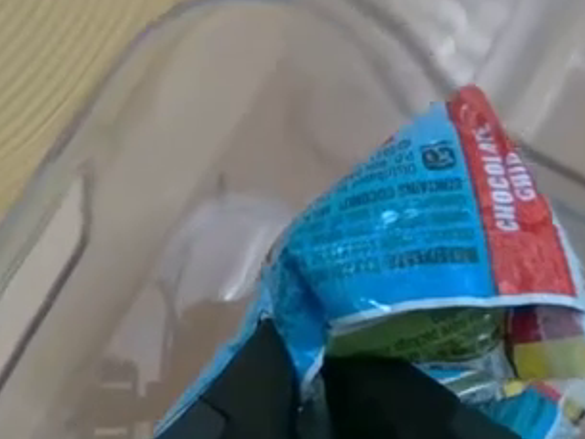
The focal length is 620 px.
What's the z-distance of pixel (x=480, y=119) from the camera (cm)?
10.5 centimetres.

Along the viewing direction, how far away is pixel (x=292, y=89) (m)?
0.230 metres.

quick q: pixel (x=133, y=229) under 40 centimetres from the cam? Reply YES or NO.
YES.

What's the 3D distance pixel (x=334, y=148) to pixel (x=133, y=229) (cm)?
7.8 centimetres.

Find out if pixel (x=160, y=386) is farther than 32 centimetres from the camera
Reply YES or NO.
NO.

